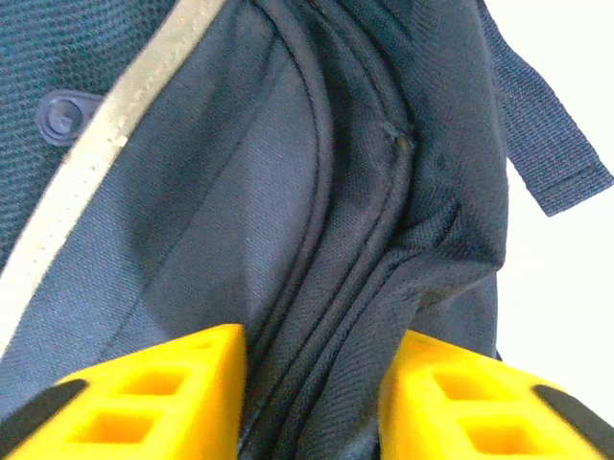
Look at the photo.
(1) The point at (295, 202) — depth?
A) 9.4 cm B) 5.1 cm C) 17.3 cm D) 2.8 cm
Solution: A)
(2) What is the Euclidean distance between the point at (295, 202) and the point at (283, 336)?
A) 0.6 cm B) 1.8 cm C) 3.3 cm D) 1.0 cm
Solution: C)
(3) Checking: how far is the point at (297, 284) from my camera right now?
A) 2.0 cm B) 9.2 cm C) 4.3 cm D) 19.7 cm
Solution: B)
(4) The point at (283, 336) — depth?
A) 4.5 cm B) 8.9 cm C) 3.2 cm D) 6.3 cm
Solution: B)
